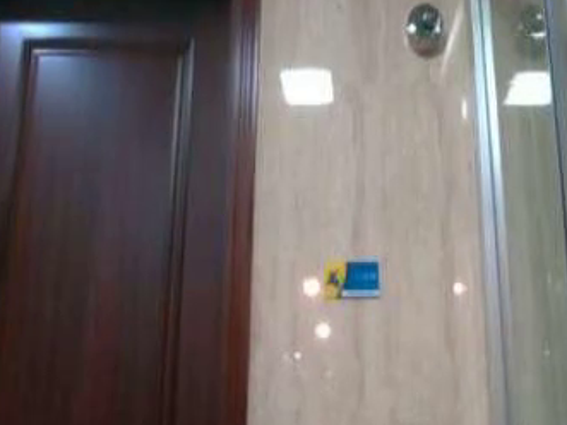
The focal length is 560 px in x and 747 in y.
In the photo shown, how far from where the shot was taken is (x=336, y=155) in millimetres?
1165

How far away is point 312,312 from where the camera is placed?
108.2 centimetres

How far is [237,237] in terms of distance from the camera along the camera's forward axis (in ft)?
3.686

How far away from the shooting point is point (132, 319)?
1177 mm

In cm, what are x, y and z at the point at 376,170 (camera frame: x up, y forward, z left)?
(6.5, 114.6, -19.4)

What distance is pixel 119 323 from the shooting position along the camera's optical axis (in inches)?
46.44

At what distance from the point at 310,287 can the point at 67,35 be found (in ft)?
2.423

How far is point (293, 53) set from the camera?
123.7cm

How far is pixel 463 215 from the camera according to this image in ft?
3.609

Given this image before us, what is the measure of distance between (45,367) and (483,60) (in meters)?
1.020

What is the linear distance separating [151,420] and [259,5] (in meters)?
0.697

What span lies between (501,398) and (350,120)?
0.521m

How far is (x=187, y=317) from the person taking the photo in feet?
3.808

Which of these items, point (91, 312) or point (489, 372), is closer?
point (489, 372)

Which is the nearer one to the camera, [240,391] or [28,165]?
[240,391]

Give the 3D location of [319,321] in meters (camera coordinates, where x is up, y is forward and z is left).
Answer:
(-0.159, 1.074, -0.072)

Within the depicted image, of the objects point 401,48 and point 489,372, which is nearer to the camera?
point 489,372

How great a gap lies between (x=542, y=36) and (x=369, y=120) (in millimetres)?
402

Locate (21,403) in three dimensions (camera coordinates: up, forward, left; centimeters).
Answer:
(-28.8, 115.9, 51.8)

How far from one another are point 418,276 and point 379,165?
0.195 m

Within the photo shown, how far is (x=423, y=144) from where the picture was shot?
3.771ft
